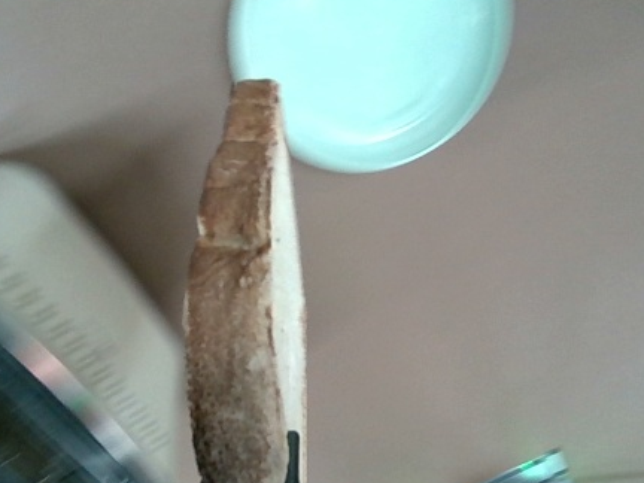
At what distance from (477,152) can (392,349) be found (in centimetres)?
20.3

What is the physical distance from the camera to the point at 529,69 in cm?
47.7

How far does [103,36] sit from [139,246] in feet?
0.548

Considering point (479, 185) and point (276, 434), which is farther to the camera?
point (479, 185)

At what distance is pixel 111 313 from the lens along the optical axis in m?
0.405

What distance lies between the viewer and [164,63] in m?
0.424

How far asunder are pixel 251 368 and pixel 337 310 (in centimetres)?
43.2

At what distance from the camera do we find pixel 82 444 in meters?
0.333

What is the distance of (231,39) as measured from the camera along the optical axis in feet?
1.394

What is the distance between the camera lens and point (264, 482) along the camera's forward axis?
0.119 m

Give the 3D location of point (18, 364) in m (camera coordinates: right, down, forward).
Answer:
(-0.164, 0.066, 0.302)

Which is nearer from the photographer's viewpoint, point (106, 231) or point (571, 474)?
point (106, 231)

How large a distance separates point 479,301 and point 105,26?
40.4 centimetres

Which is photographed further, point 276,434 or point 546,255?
point 546,255

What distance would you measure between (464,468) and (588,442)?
0.147 m

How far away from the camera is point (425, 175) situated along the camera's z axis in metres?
0.498

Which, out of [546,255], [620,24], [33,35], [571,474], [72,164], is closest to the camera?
[33,35]

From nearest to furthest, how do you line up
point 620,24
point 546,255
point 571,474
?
point 620,24 < point 546,255 < point 571,474

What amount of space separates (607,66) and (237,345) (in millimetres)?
485

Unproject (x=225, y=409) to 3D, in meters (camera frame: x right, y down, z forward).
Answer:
(-0.019, 0.033, 0.111)

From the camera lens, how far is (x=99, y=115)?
0.429m

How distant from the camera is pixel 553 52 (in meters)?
0.475

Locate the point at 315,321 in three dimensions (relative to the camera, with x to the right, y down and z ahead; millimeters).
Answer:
(-7, 74, 539)
